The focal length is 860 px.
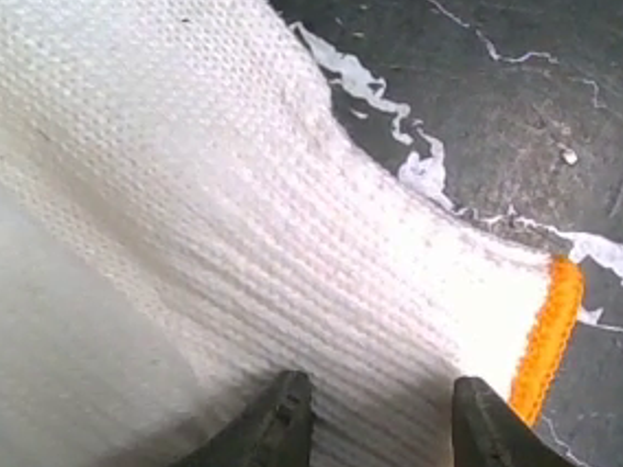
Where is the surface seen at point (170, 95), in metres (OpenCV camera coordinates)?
(-0.022, -0.022, 0.142)

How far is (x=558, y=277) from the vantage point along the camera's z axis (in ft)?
0.506

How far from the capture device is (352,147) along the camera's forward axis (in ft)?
0.495

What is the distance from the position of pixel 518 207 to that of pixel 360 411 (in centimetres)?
4.9

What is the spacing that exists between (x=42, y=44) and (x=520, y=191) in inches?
3.44

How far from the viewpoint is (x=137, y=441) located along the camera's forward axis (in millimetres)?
144

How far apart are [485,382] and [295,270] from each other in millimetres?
37

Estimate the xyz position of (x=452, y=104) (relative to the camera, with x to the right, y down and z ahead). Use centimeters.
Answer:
(2.7, -2.4, 16.1)

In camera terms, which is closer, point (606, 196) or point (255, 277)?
point (255, 277)

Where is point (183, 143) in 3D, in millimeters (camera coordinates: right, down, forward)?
(-20, -14, 142)

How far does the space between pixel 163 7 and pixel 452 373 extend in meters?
0.079

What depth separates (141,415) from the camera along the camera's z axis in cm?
14.4

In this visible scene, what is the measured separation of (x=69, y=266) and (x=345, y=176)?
0.048 meters

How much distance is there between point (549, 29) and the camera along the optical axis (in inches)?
6.48

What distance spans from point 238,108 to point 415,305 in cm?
4.5

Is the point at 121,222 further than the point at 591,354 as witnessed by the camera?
No

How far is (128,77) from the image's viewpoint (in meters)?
0.141

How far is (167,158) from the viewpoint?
141 mm

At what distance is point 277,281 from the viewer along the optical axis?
14.5 cm

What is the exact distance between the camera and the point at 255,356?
14.8cm
